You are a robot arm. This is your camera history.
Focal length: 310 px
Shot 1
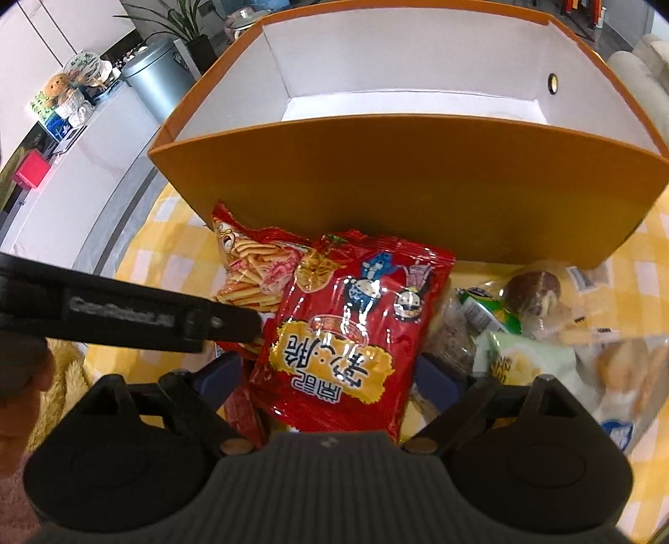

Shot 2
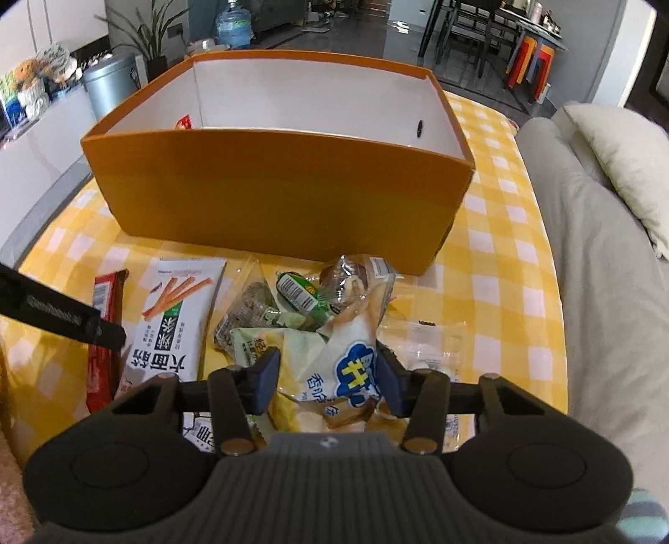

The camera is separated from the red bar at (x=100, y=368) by 18 centimeters.
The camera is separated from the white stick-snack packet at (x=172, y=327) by 21 centimeters.
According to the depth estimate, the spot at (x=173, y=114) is 30 centimeters from the camera.
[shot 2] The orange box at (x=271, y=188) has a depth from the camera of 20 centimeters.
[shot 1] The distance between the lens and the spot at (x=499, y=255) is 19 centimeters.
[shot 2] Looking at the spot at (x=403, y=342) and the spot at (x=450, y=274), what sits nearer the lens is the spot at (x=403, y=342).
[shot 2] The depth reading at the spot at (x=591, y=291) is 36 centimeters.
